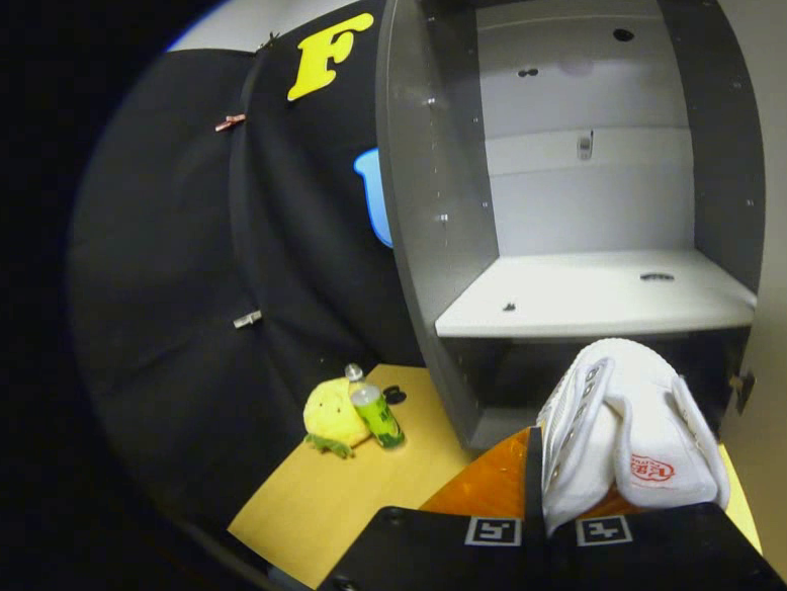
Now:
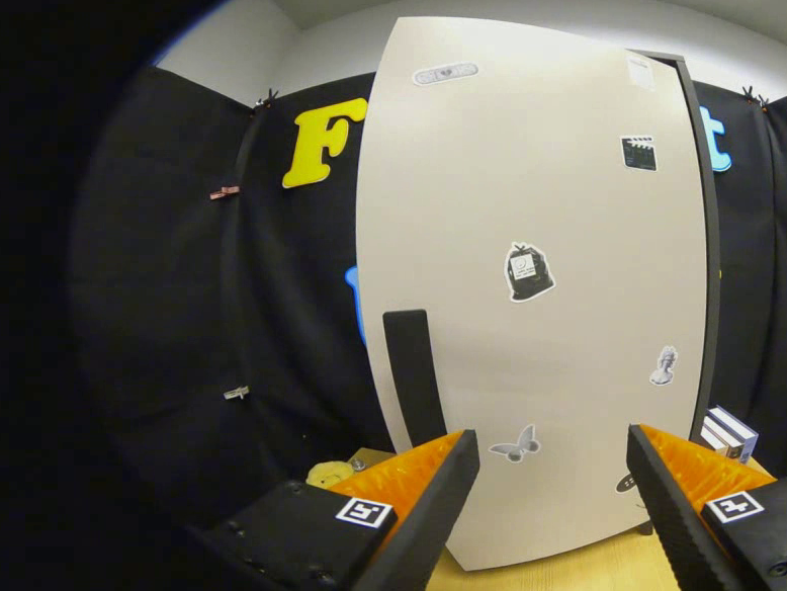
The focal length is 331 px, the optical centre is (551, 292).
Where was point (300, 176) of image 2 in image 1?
[305, 86]
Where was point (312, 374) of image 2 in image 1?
[326, 286]
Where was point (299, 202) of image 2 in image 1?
[306, 110]
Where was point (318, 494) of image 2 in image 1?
on the gripper
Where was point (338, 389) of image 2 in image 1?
[355, 298]
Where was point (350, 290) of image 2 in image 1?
[360, 179]
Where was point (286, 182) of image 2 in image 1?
[291, 95]
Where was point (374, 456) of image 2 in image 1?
[391, 375]
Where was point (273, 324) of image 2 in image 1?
[283, 237]
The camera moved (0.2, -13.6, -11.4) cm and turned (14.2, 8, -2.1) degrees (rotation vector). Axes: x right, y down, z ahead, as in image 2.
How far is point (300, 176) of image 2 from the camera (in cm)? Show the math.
Same point in image 1: (305, 86)
Lens distortion: too large to triangulate
Depth ≈ 65.1 cm
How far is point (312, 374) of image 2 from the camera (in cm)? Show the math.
Same point in image 1: (326, 286)
Lens distortion: too large to triangulate
Depth ≈ 70.3 cm
